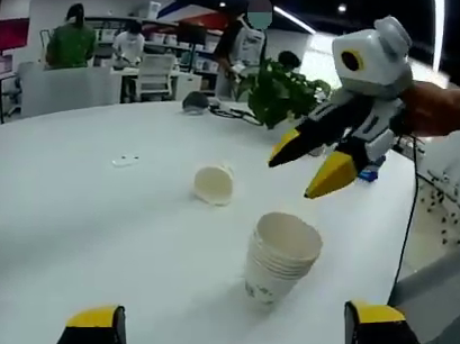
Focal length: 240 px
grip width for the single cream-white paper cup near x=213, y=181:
7 cm
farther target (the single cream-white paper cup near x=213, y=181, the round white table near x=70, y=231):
the single cream-white paper cup
